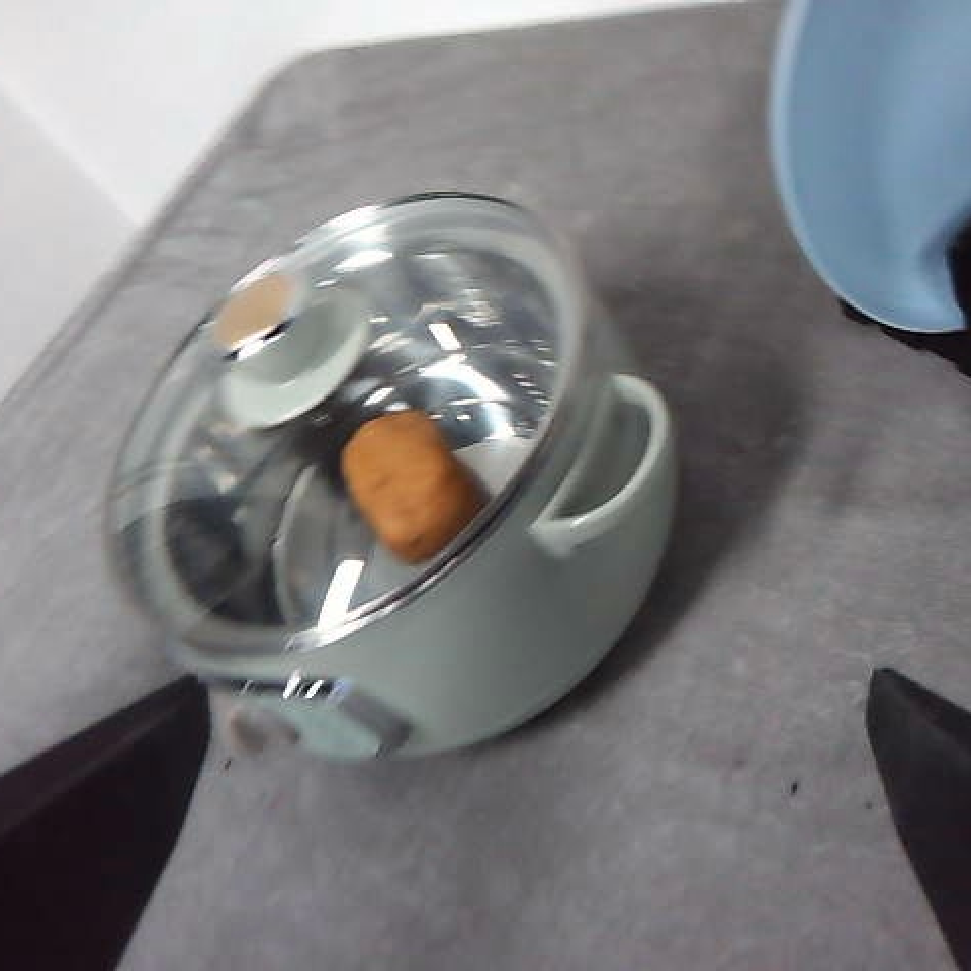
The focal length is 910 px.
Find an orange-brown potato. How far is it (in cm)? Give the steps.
Pixel: (407, 480)
Opposite edges: (363, 515), (450, 453)
Apparent size = √((450 - 363)² + (515 - 453)²) = 107 px
True size ≈ 4.9 cm
Distance from the camera = focal length · true size / apparent size = 910 · 4.9 / 107 = 41.7 cm
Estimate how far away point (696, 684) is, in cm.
40.2
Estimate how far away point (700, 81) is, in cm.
64.2
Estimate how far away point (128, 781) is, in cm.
9.7
